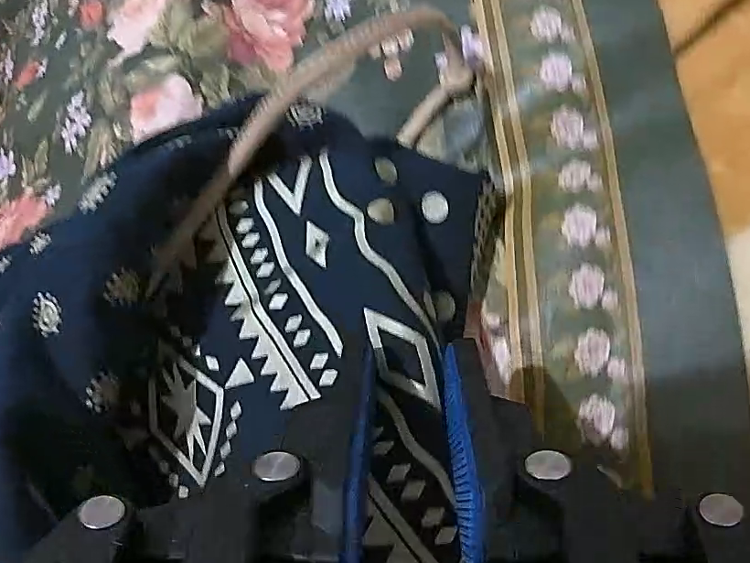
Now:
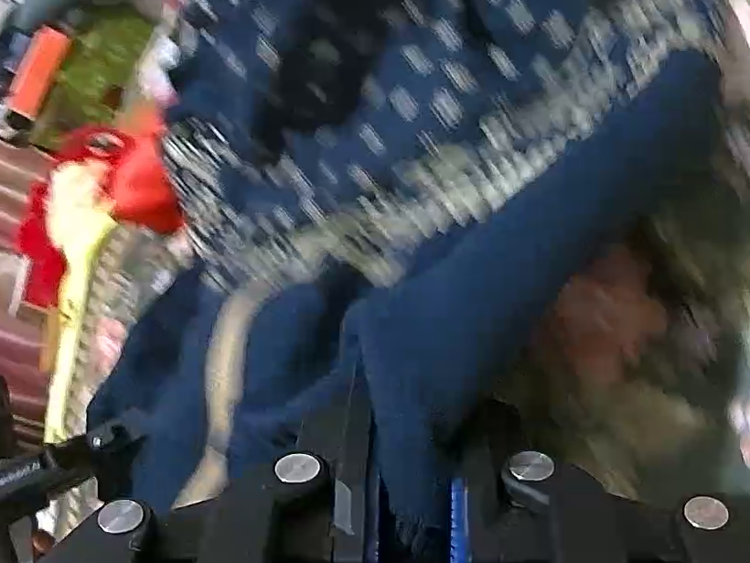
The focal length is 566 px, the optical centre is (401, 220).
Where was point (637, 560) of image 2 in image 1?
on the gripper
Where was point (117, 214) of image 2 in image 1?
out of view
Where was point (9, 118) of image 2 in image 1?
out of view
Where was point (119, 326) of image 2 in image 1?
out of view
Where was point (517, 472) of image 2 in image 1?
on the gripper
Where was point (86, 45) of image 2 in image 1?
out of view
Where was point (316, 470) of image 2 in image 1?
on the gripper
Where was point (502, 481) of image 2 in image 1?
on the gripper
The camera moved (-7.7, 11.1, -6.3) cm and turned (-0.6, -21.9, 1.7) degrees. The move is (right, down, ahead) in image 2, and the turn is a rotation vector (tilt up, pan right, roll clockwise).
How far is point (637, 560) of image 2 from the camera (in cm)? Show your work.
Match in image 1: it moves with the camera, so can't triangulate
Depth by eye ≈ 6.5 cm
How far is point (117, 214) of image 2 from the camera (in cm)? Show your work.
Match in image 1: out of view, so can't triangulate
Depth by eye ≈ 53.6 cm
